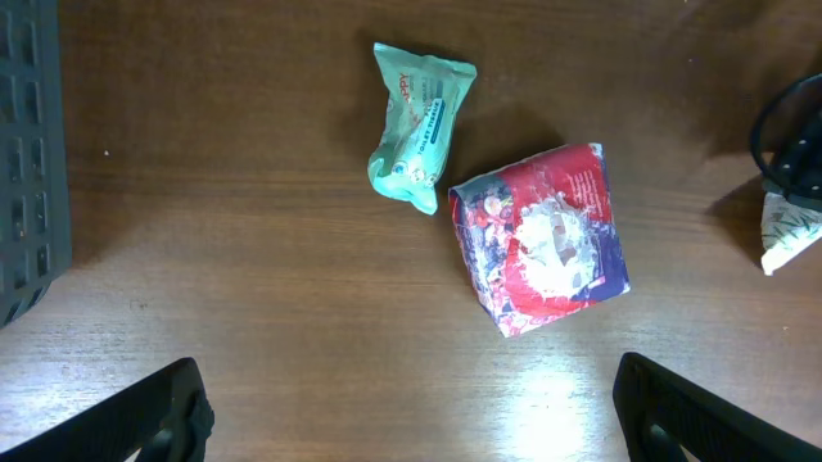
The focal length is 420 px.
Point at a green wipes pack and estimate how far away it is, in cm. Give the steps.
Pixel: (427, 81)
Edge pixels: (393, 198), (426, 56)
Span in pixels = √((426 − 393)² + (198 − 56)²) = 146 px
Physical span ≈ 11.2 cm
Depth = focal length × physical span ÷ span in pixels = 420 × 11.2 ÷ 146 = 32.2 cm
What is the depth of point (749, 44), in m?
0.382
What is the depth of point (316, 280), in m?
0.369
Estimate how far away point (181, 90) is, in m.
0.328
